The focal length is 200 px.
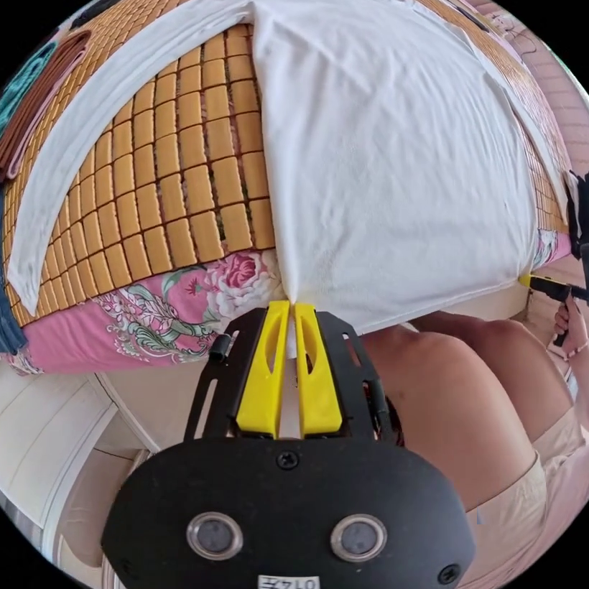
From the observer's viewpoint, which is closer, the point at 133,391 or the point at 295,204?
the point at 295,204

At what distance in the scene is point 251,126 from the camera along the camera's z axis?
142 mm

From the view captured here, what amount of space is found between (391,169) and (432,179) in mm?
56

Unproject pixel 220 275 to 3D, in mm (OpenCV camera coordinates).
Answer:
(-67, -18, 177)

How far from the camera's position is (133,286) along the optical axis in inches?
6.70

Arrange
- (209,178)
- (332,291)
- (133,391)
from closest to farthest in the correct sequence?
(209,178) → (332,291) → (133,391)

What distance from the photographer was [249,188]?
0.514 feet

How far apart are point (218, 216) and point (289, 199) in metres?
0.06

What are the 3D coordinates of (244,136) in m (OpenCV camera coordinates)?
(-0.044, -0.140, 0.144)

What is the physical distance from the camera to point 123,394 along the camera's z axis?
0.82m

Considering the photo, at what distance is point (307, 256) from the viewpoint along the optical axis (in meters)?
0.18

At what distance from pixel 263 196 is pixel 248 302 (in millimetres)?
97

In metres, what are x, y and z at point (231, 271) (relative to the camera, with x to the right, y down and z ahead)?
(-0.057, -0.021, 0.177)

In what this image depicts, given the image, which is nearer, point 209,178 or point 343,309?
point 209,178

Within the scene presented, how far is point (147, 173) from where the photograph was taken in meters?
0.14

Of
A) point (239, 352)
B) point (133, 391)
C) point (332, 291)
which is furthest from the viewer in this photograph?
point (133, 391)

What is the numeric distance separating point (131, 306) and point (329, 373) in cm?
21.0

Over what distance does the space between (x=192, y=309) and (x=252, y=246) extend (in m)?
0.09

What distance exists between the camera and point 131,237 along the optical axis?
0.15 meters

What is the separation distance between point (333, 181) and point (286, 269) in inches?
3.56

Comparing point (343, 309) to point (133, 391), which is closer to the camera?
point (343, 309)

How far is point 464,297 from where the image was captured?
0.821 ft

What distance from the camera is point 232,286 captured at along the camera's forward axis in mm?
181
